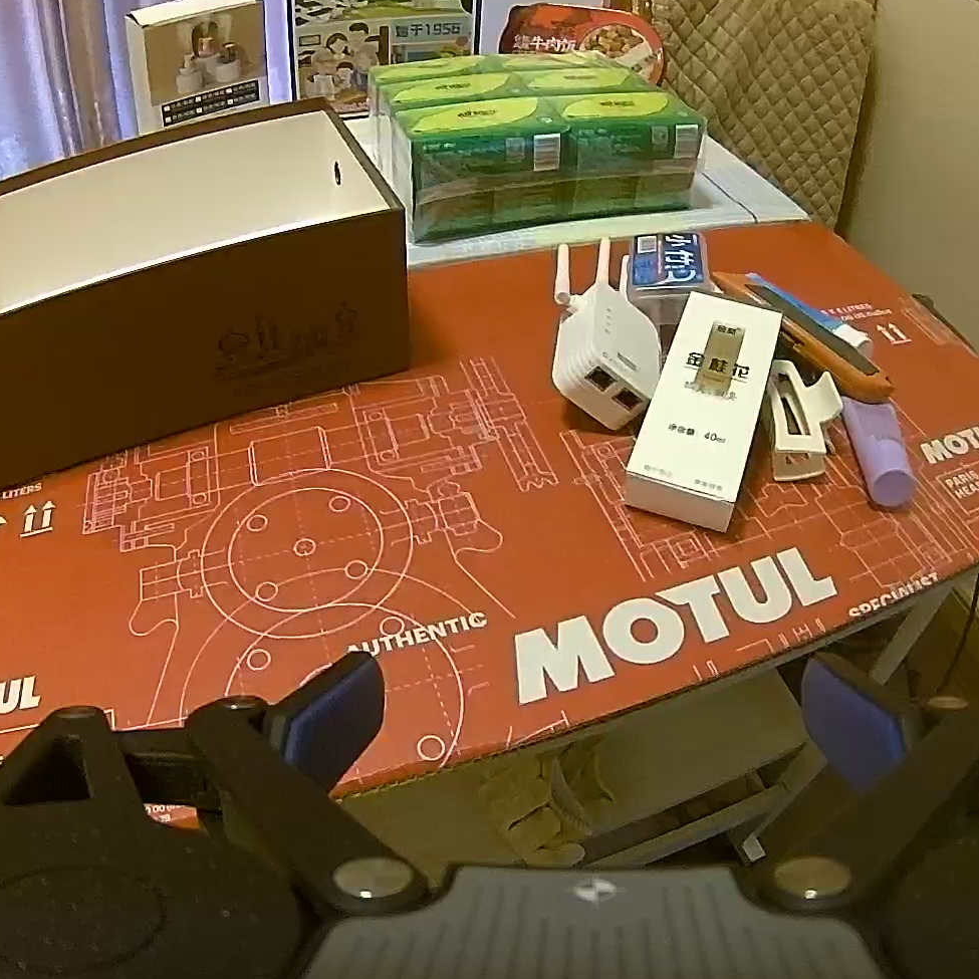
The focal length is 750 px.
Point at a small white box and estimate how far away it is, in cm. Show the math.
Position in the image: (686, 465)
Endpoints: (655, 394), (757, 424)
Size in pixels = √((757 - 655)² + (424 - 394)²) = 106 px
True size ≈ 5.8 cm
Distance from the camera = focal length · true size / size in pixels = 750 · 5.8 / 106 = 41.0 cm
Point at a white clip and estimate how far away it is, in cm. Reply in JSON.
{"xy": [797, 411], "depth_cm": 45.4}
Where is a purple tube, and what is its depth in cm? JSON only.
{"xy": [870, 425], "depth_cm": 44.9}
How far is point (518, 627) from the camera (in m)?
0.352
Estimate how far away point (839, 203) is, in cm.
118.5
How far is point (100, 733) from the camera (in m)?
0.078
